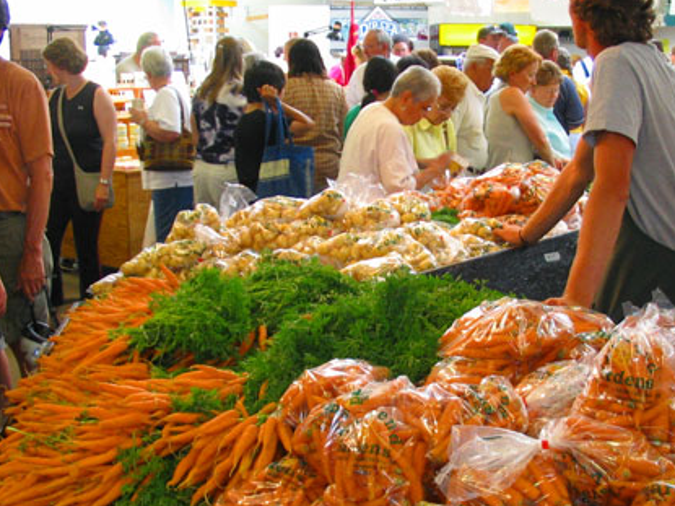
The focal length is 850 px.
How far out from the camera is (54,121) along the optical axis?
19.2 ft

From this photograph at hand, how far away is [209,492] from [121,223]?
585 cm

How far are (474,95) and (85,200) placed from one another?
2.88 meters

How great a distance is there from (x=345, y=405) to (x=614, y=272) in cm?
144

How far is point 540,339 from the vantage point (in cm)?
200

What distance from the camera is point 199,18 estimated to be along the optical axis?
14.5 metres

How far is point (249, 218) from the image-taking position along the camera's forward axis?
3.78 metres

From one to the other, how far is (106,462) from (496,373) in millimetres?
956

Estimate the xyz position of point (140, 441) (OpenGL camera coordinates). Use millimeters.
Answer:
(-468, -451, -2066)

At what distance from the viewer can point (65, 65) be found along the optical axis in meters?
5.58

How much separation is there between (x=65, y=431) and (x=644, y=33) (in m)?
2.06

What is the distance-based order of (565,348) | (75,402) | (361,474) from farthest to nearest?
(75,402) → (565,348) → (361,474)

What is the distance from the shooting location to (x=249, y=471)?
1838mm

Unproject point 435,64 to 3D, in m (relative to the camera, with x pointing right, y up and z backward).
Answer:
(0.89, 1.71, -7.80)

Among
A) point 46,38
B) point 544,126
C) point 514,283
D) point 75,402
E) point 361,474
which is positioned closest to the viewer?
point 361,474

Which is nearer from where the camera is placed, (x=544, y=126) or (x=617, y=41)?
(x=617, y=41)

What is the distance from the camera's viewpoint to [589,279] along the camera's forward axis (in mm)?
2452

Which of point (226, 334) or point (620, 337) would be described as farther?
point (226, 334)

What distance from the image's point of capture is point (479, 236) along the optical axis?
12.1 feet

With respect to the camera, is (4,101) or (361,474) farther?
(4,101)

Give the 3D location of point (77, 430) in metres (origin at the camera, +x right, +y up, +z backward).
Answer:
(-0.66, -0.45, -2.20)

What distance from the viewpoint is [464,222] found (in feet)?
12.5

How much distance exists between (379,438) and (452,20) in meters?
19.8
